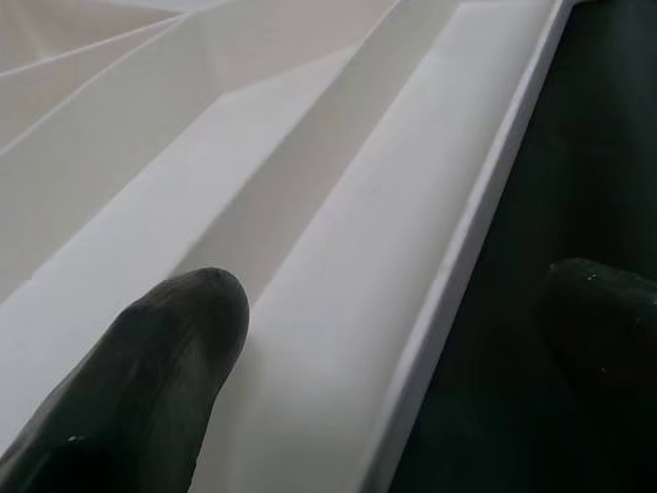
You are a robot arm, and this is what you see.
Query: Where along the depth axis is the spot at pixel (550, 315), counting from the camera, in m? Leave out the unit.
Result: 0.090
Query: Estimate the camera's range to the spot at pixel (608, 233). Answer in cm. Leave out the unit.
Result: 13.6
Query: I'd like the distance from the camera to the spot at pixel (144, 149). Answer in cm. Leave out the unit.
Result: 17.4
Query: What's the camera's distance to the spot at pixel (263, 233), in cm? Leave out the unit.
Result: 13.7
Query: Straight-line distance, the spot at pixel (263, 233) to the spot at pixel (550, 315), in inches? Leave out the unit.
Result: 3.0
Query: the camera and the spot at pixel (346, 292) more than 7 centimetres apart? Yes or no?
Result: yes
